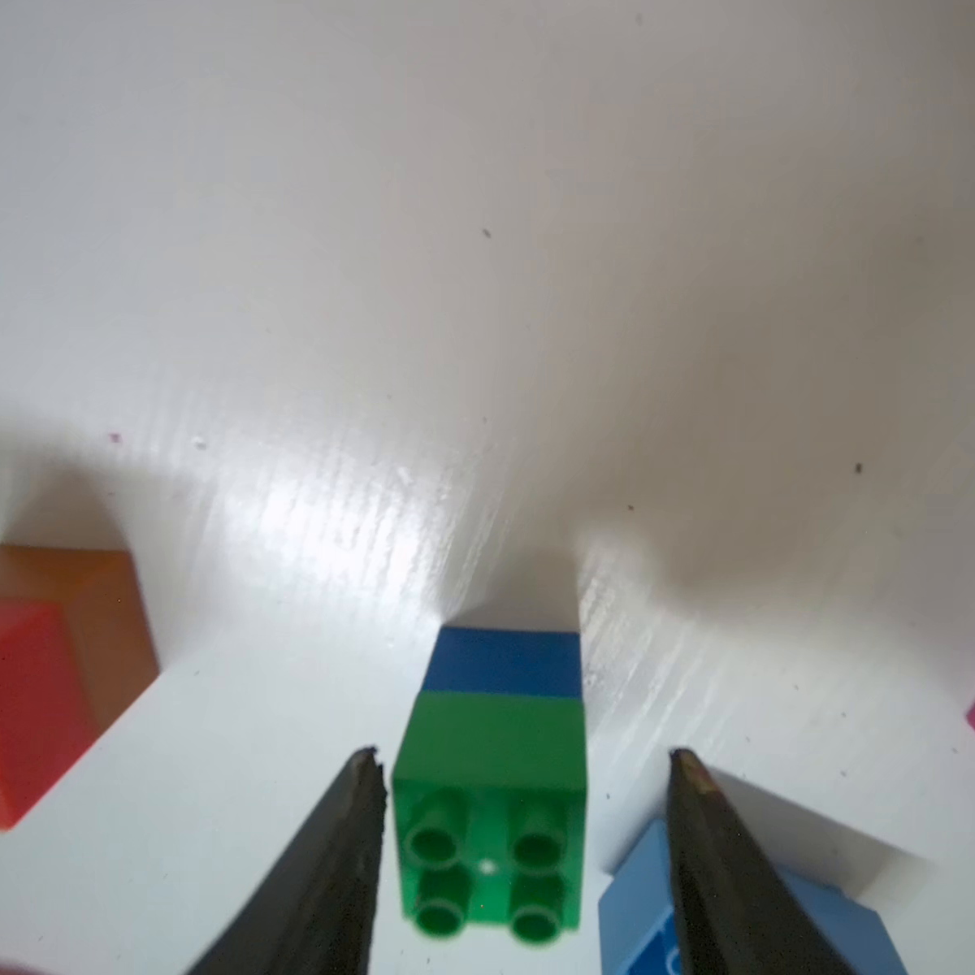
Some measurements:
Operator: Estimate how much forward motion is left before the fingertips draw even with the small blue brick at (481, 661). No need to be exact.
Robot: 21 millimeters
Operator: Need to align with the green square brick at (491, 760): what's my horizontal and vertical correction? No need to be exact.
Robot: left by 5 millimeters, up by 11 millimeters
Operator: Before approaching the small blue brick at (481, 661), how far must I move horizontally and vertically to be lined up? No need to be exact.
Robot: left by 9 millimeters, up by 8 millimeters
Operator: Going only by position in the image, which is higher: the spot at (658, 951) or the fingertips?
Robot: the fingertips
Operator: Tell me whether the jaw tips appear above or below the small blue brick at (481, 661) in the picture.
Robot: below
